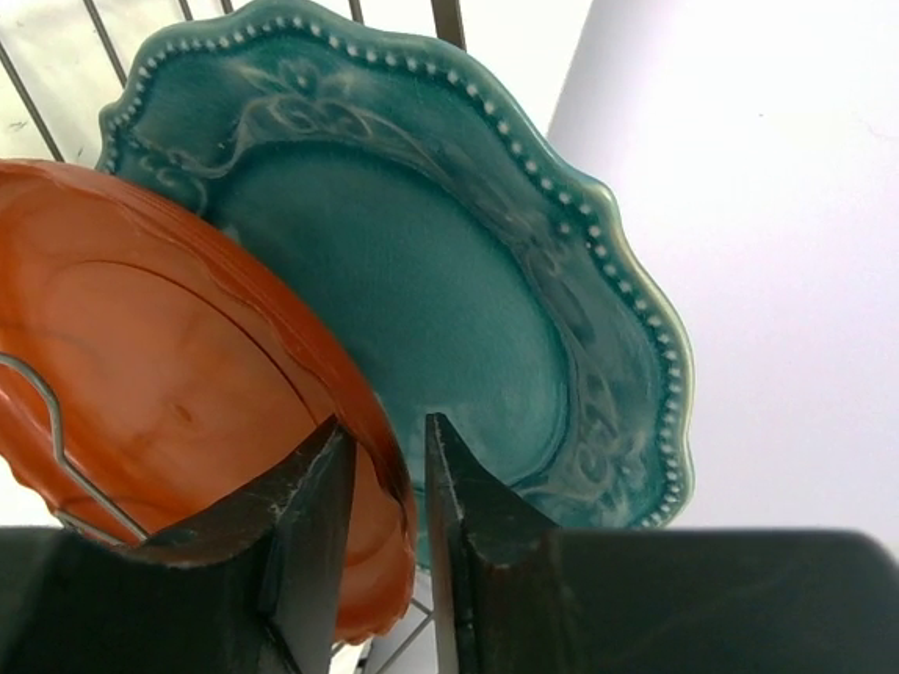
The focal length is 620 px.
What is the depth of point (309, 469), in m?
0.109
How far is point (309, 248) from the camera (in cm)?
18.0
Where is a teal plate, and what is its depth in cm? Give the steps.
Location: (361, 155)
Edge pixels: (202, 20), (673, 514)
Size in pixels = √((673 − 202)² + (514 − 20)²) = 683 px
True size ≈ 16.6 cm
Depth = focal length × true size ÷ size in pixels = 620 × 16.6 ÷ 683 = 15.1 cm
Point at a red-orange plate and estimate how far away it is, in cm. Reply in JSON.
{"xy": [190, 370], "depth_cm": 17.5}
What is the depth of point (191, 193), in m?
0.190
